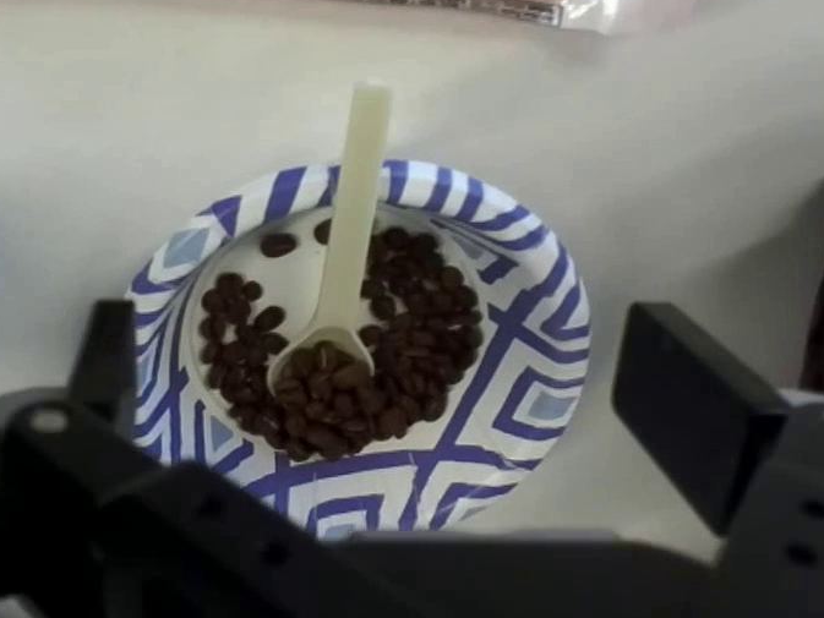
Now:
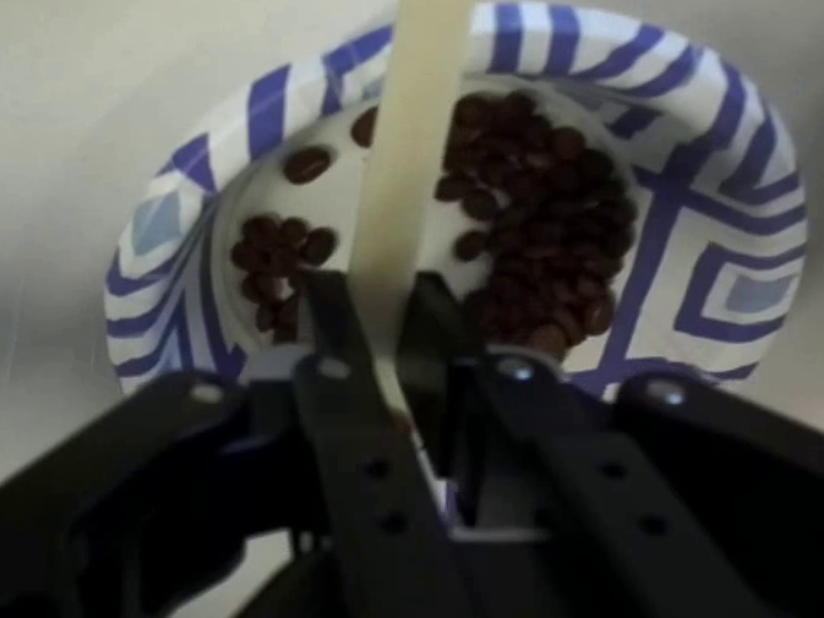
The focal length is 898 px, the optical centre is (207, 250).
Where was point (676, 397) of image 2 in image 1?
on the gripper
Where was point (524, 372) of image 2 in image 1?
on the gripper
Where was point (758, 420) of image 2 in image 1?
on the gripper
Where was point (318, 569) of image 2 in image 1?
on the gripper
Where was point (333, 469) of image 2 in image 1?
on the gripper
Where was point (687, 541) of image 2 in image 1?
on the gripper
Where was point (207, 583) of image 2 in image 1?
on the gripper
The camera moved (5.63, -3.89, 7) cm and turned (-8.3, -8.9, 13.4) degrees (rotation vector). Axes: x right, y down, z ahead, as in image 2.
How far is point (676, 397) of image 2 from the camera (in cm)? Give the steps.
Match in image 1: it moves with the camera, so can't triangulate
Depth by eye ~ 11.8 cm
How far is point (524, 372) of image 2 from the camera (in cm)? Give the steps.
Match in image 1: it moves with the camera, so can't triangulate
Depth by eye ~ 12.7 cm
